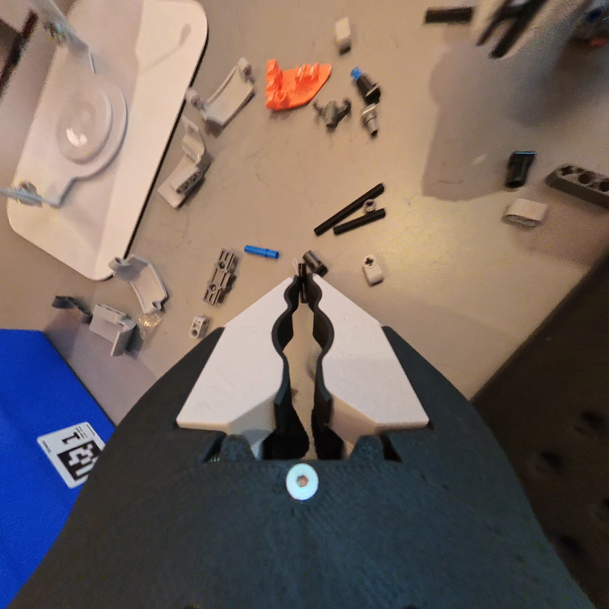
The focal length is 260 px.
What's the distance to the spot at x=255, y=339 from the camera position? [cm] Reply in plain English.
The spot at x=255, y=339 has a depth from the camera of 9.0 cm.

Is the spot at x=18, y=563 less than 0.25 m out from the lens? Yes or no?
Yes

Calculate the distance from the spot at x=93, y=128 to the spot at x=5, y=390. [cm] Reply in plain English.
The estimated distance from the spot at x=5, y=390 to the spot at x=93, y=128 is 20.6 cm.

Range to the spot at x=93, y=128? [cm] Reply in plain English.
Along the camera's viewing axis, the spot at x=93, y=128 is 20.8 cm out.

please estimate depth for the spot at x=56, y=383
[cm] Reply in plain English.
In this image, the depth of the spot at x=56, y=383 is roughly 19.7 cm.

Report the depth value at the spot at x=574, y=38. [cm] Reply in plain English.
The spot at x=574, y=38 appears at a camera distance of 12.3 cm.

